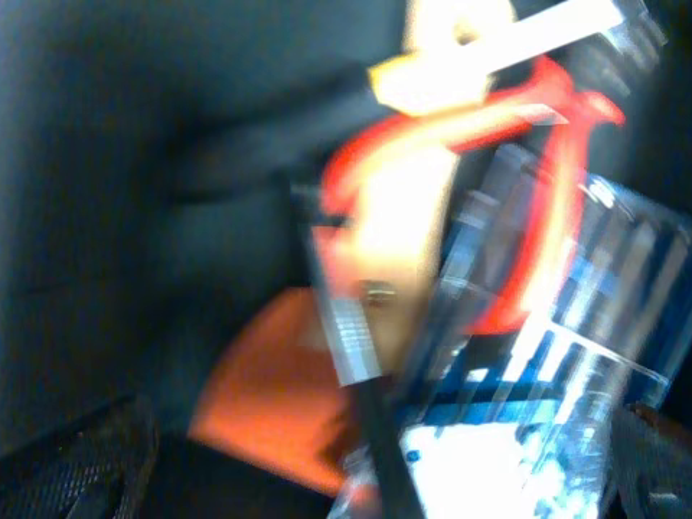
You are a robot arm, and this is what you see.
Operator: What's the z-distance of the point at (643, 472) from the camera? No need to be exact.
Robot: about 3 in
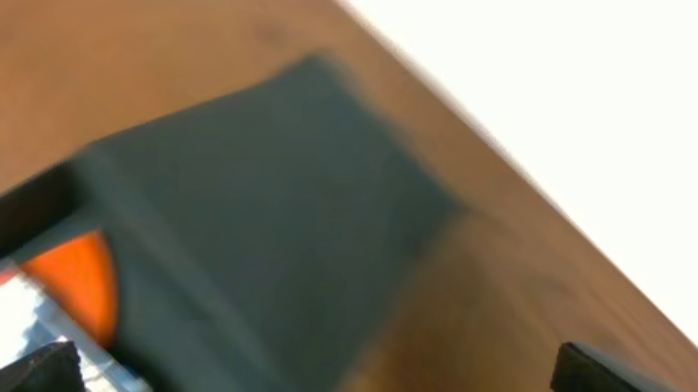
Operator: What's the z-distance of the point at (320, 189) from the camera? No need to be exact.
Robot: about 16 in
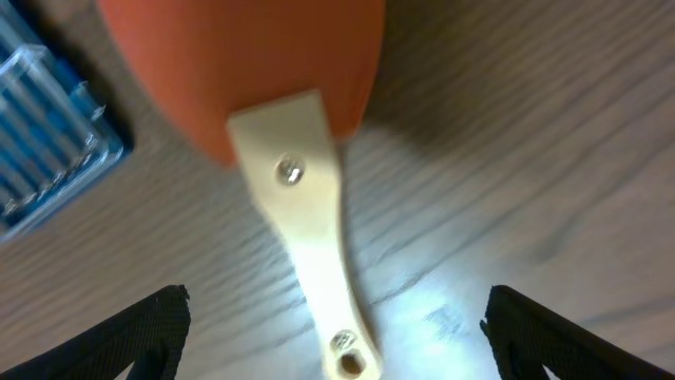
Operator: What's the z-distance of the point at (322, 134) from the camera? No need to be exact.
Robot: about 5 in
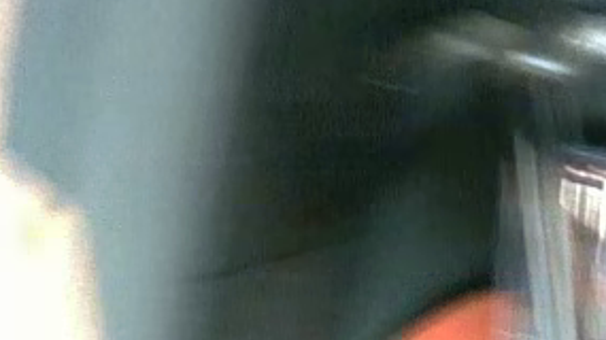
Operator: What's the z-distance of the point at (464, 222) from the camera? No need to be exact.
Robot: about 8 in
